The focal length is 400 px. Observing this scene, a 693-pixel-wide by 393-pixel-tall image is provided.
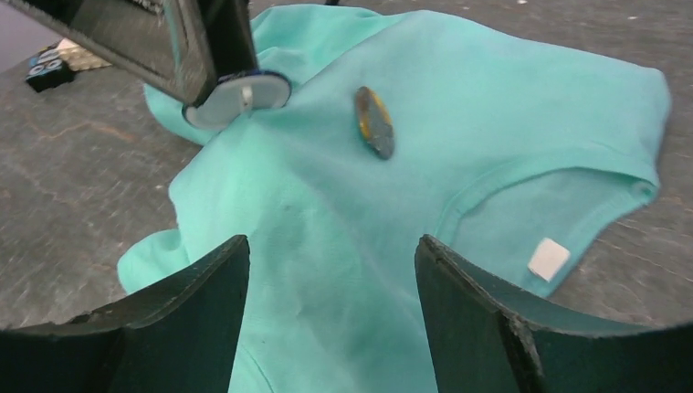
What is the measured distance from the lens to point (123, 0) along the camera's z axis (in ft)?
0.454

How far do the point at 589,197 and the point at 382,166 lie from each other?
13.8 centimetres

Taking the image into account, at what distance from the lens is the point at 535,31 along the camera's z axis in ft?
1.233

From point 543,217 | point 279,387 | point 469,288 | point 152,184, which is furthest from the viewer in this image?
point 152,184

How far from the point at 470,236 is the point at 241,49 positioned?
176mm

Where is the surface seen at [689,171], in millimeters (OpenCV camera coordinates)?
(231, -17, 270)

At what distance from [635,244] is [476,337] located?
22.1 centimetres

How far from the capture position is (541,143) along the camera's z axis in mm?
279

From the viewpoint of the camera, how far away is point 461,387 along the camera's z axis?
3.80 inches

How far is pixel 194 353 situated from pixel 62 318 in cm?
26.8

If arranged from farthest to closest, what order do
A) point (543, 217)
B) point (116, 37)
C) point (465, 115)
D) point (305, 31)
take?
point (305, 31), point (465, 115), point (543, 217), point (116, 37)

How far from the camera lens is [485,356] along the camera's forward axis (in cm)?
8.1

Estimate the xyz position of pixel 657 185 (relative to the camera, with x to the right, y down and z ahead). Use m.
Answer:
(0.204, -0.007, 0.262)

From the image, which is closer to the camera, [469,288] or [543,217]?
[469,288]

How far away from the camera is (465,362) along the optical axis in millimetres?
94

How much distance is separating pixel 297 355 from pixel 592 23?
1.286 ft

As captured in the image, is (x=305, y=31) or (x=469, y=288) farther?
(x=305, y=31)

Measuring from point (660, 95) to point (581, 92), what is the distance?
54mm

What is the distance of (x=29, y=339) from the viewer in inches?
1.65

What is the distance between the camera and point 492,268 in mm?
243

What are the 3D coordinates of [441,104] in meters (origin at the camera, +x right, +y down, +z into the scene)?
(0.074, -0.072, 0.312)

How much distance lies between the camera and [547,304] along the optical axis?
8.7 cm
